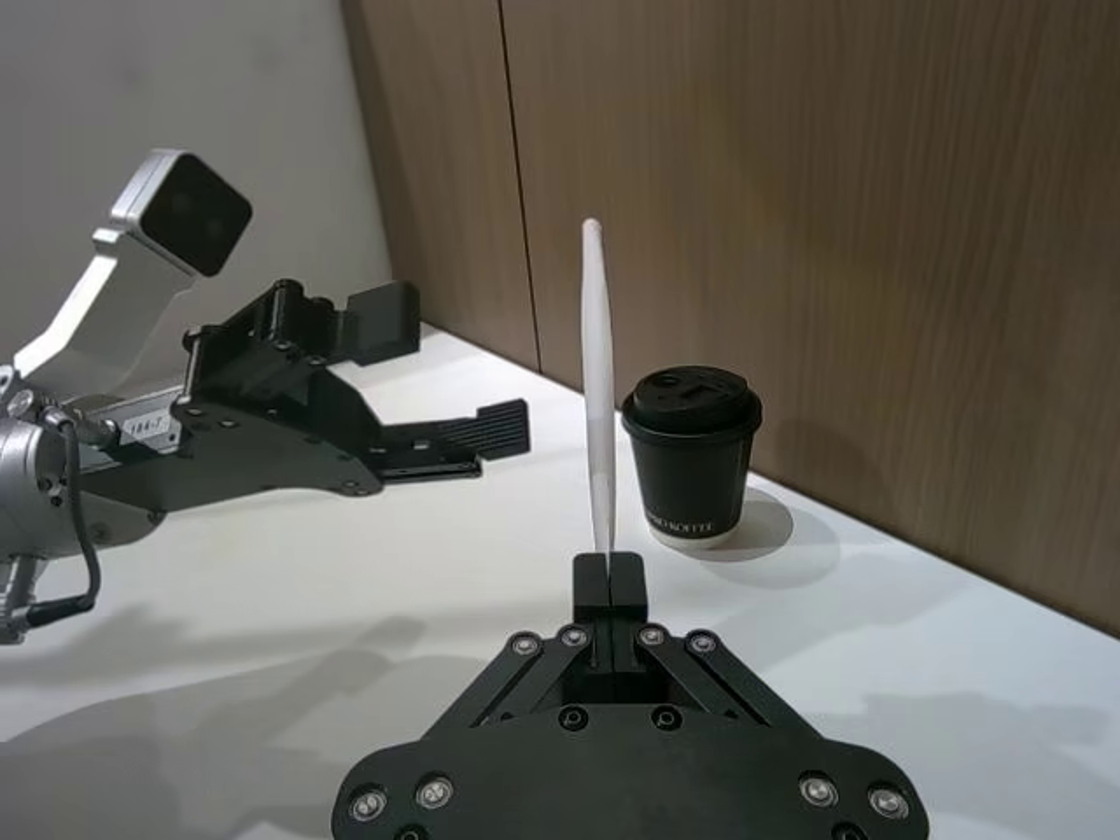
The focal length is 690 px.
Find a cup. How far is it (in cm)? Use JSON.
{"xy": [690, 419], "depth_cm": 41.6}
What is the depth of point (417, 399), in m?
0.72
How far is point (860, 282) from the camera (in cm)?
41.4
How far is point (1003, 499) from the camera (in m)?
0.39
